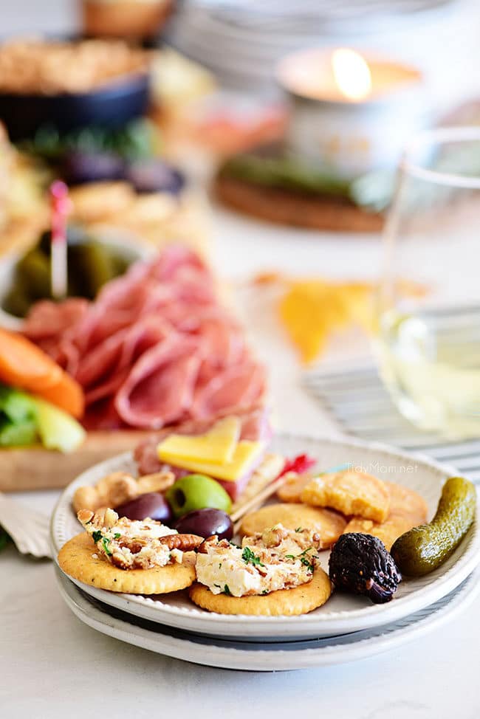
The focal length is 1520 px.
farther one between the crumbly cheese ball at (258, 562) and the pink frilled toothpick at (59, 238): pink frilled toothpick
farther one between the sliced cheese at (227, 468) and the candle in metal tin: candle in metal tin
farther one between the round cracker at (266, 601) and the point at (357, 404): point at (357, 404)
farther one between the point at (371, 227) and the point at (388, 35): point at (388, 35)
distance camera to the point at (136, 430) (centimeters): 67.7
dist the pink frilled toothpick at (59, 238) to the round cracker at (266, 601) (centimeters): 31.7
